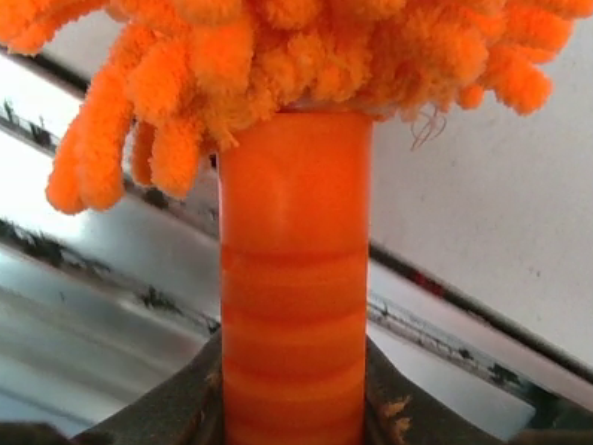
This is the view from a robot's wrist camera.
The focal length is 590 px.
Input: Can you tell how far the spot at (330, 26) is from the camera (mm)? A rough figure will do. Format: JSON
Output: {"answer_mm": 79}
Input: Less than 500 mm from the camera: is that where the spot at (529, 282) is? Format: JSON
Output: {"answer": true}
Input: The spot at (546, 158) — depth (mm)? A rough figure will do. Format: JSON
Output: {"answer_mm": 206}
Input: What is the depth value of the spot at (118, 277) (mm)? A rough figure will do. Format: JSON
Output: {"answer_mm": 179}
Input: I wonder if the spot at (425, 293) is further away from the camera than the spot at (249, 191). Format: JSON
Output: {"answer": true}
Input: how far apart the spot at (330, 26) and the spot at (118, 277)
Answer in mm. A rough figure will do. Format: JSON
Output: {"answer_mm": 124}
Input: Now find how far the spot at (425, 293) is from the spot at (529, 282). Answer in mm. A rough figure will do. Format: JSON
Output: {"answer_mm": 42}
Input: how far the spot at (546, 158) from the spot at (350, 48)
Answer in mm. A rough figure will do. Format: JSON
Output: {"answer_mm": 150}
